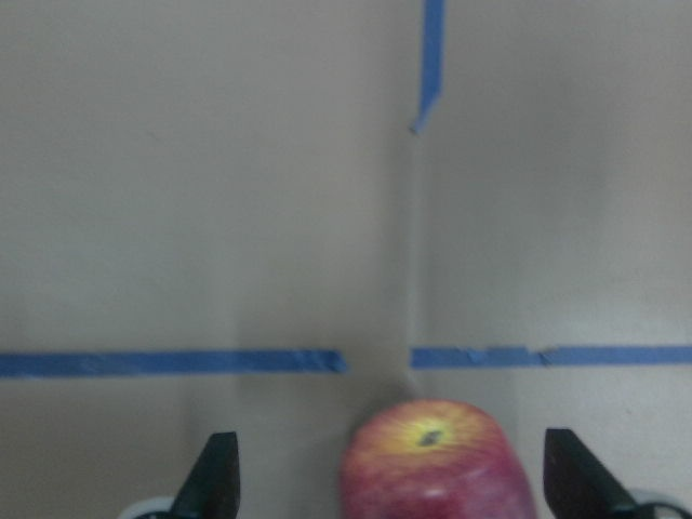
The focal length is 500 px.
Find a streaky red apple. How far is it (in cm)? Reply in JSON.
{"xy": [428, 458], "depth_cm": 17.6}
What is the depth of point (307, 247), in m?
0.212
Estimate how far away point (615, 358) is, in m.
0.250
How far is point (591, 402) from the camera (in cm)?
24.8
